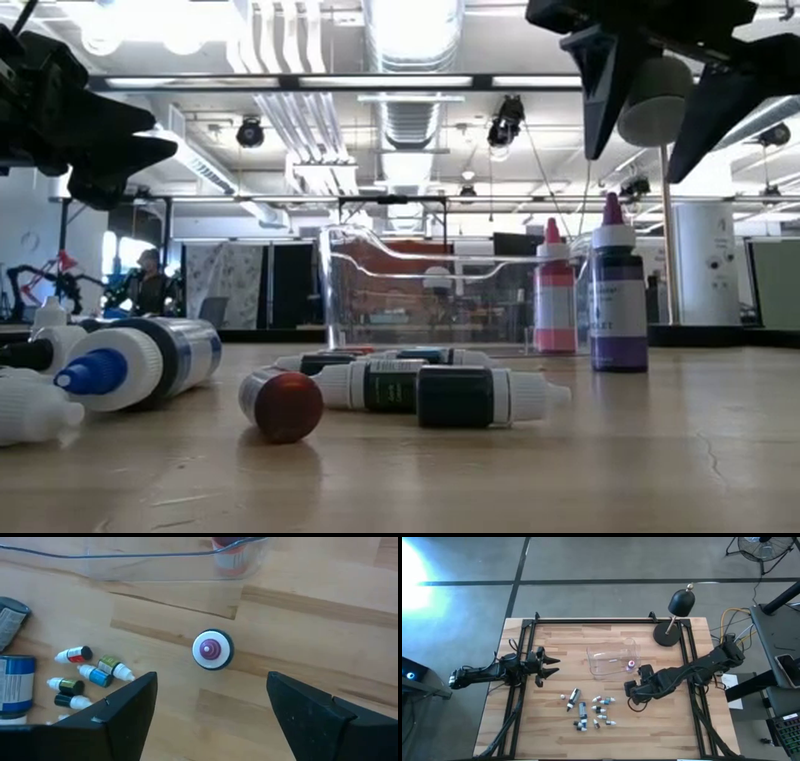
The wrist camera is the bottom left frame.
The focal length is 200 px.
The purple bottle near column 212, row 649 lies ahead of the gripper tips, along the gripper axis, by 3.6 cm.
